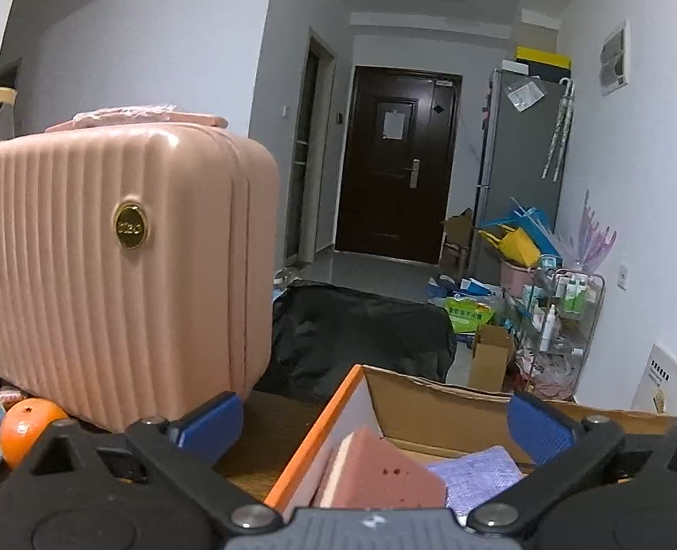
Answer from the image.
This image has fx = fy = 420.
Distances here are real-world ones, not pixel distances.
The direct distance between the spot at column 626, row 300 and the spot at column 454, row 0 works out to 323 cm.
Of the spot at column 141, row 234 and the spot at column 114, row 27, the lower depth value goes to the spot at column 141, row 234.
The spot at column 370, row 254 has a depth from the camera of 467 cm.
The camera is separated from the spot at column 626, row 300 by 131 cm.
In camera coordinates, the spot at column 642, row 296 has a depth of 119 cm.
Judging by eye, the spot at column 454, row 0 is 315 cm from the camera.
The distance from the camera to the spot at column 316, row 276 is 365 cm.
